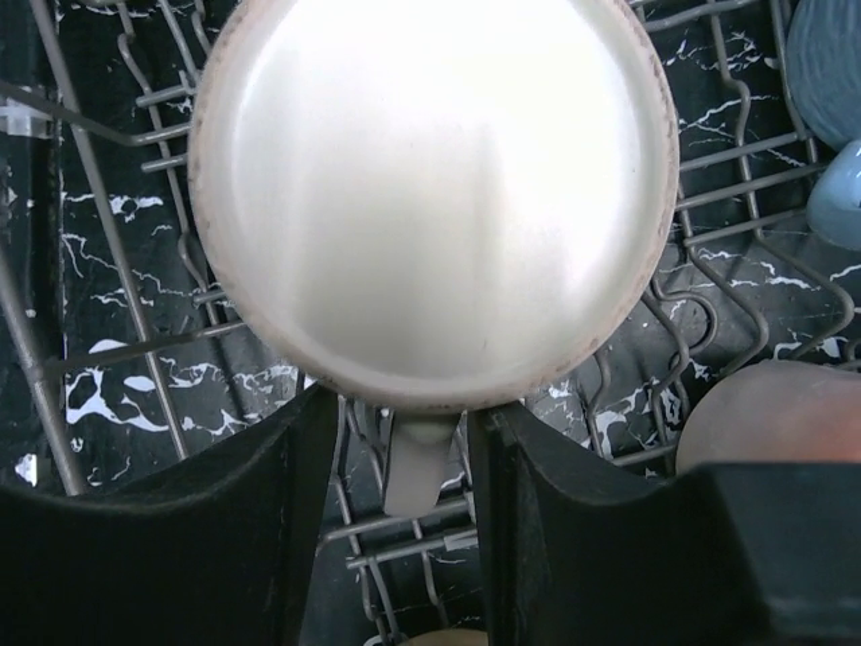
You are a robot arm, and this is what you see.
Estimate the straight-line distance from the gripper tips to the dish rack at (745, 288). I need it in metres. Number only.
0.169
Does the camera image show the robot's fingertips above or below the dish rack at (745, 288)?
below
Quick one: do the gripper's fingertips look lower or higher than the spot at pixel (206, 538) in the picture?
higher
